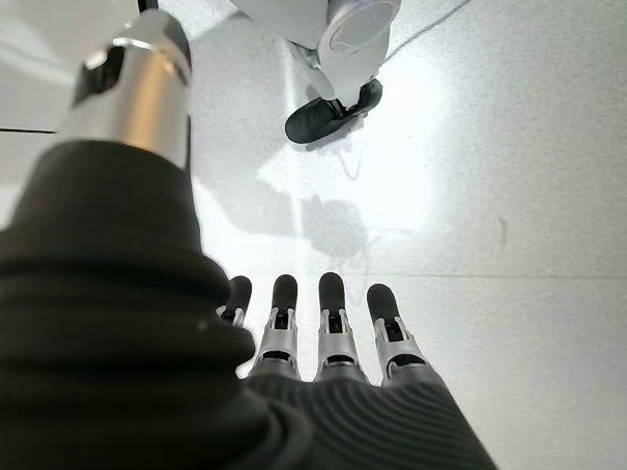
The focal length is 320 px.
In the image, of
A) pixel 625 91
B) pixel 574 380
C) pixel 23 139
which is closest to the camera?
pixel 23 139

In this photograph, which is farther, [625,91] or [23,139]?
[625,91]

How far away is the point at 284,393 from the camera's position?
7.0 cm

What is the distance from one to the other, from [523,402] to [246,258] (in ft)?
1.959

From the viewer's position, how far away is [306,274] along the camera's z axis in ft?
2.193

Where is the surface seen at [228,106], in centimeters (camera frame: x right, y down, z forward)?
(-16.3, -24.5, 60.8)

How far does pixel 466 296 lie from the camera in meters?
0.638

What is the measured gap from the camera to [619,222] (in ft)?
1.898

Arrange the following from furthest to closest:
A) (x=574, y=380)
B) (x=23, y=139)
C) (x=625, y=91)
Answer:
(x=574, y=380) → (x=625, y=91) → (x=23, y=139)

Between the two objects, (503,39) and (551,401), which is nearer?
(503,39)

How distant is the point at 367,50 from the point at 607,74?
0.483m

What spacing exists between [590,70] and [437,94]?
220mm

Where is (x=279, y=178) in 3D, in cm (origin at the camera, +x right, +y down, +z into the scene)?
(-6.8, -11.0, 63.0)

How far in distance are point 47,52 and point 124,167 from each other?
45.4 cm

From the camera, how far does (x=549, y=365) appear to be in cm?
64.7

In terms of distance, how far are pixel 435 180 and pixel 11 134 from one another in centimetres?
59.7

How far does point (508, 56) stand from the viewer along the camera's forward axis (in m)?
0.544

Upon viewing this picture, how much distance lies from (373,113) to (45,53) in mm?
472

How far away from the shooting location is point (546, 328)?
2.078ft

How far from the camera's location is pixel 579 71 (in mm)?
537

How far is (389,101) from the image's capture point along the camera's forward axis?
0.578 metres

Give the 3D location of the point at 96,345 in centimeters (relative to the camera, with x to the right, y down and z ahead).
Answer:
(-3.2, 1.6, 4.8)
